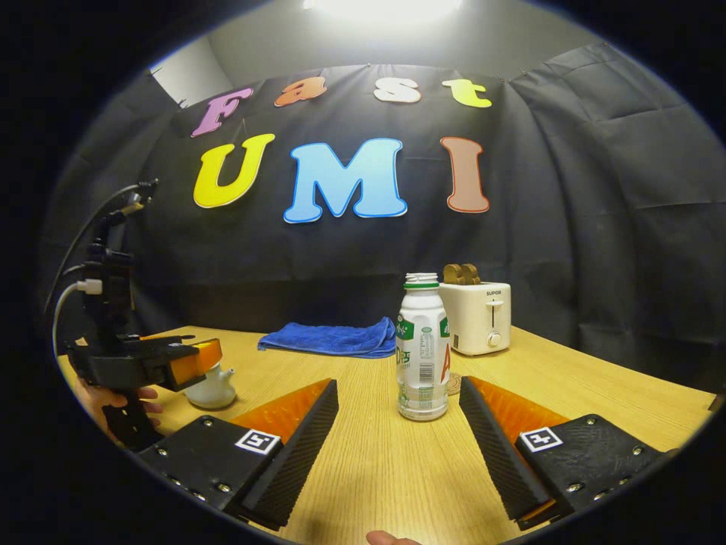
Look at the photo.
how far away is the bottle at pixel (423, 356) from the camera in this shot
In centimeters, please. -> 22.6 centimeters.
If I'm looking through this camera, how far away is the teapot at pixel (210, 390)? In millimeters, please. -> 229 millimeters.
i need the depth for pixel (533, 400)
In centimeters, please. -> 21.6 centimeters.
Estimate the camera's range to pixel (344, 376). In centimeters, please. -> 38.0 centimeters.
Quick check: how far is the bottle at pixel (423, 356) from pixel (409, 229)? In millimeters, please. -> 476 millimeters.
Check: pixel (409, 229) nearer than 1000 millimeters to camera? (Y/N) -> Y.
